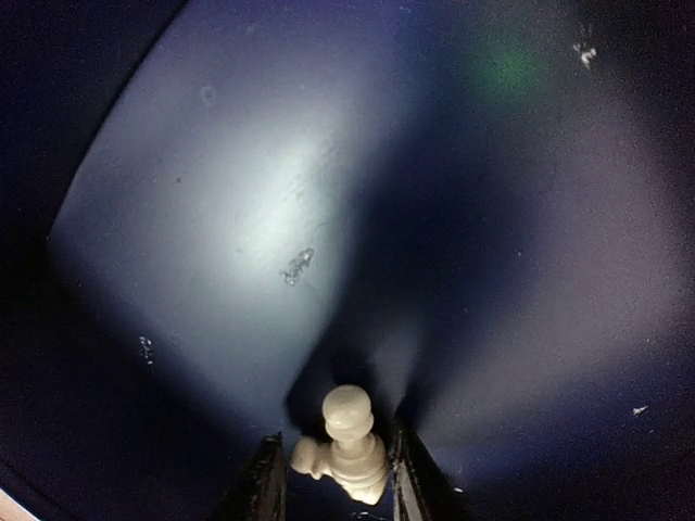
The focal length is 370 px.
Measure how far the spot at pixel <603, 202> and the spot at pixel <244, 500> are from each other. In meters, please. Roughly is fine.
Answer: The straight-line distance between the spot at pixel <603, 202> and the spot at pixel <244, 500> is 0.09 m.
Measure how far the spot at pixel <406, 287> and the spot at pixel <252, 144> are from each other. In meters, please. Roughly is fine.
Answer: The straight-line distance between the spot at pixel <406, 287> and the spot at pixel <252, 144> is 0.04 m.
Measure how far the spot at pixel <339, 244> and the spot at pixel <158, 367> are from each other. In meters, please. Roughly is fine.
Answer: The straight-line distance between the spot at pixel <339, 244> and the spot at pixel <158, 367> is 0.07 m.
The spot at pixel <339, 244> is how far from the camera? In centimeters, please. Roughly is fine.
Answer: The spot at pixel <339, 244> appears at a camera distance of 7 cm.
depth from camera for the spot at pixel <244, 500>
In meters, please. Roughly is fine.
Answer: The depth of the spot at pixel <244, 500> is 0.06 m.
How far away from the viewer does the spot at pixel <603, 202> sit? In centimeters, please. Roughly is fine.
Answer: Relative to the camera, the spot at pixel <603, 202> sits at a depth of 5 cm.
